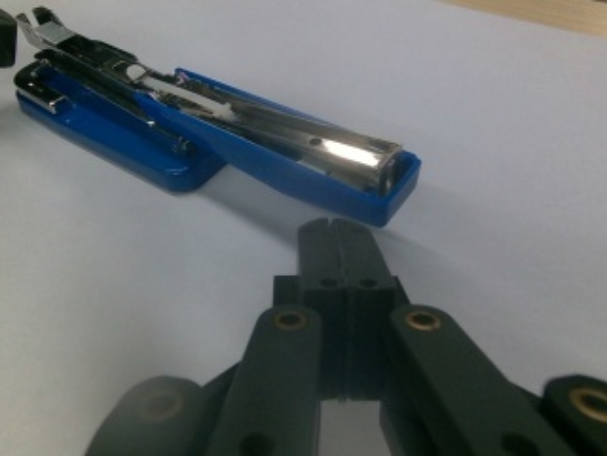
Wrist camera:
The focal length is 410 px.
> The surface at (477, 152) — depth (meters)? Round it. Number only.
0.18
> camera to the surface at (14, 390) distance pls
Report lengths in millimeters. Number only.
123
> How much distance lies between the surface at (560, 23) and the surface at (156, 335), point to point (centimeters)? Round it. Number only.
33
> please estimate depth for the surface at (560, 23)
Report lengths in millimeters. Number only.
287
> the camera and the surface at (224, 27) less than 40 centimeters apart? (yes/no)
yes
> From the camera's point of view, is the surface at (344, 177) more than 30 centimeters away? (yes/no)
no
